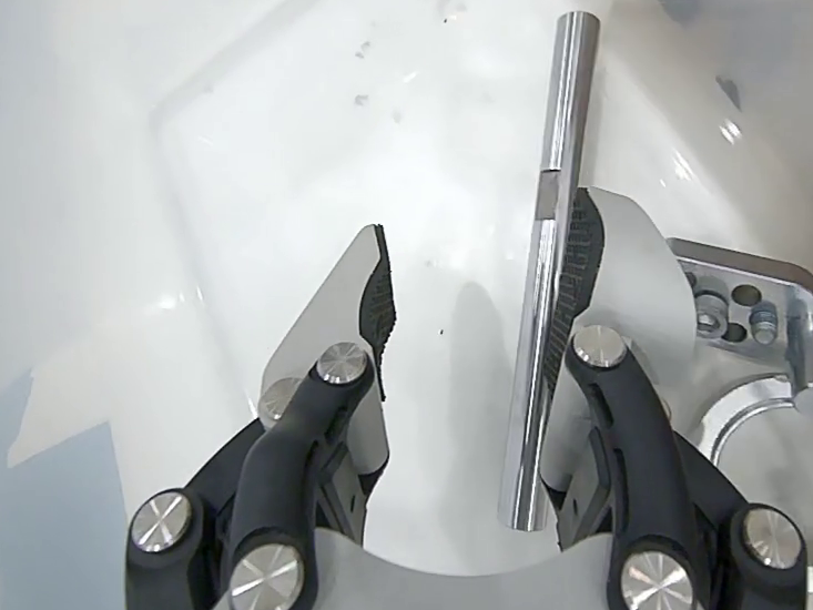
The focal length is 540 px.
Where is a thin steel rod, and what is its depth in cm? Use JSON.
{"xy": [563, 141], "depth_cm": 16.2}
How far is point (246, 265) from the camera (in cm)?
20.8
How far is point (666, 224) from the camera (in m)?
0.154
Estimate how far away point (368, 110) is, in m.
0.200
